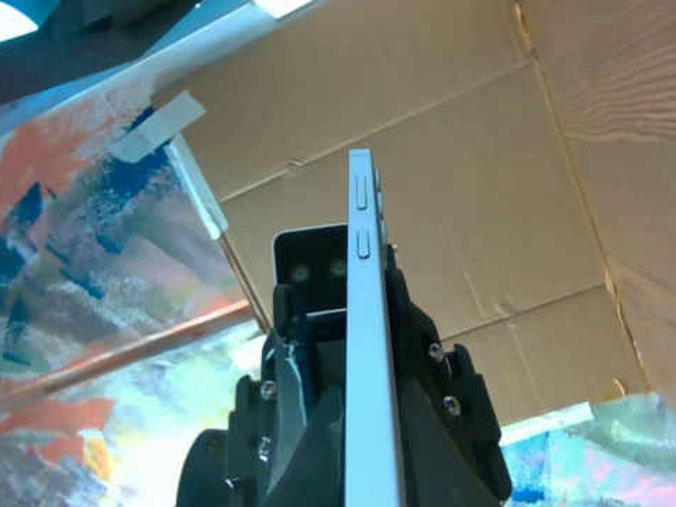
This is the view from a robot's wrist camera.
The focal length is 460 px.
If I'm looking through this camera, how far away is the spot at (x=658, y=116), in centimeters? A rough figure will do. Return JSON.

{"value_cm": 40}

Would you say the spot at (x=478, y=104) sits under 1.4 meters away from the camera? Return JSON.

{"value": true}

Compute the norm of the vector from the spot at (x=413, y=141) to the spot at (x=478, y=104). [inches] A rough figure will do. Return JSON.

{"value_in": 4}

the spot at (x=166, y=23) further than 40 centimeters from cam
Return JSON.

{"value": true}

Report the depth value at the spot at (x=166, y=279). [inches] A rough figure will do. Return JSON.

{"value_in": 34}

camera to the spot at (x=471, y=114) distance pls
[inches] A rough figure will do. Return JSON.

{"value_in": 28}

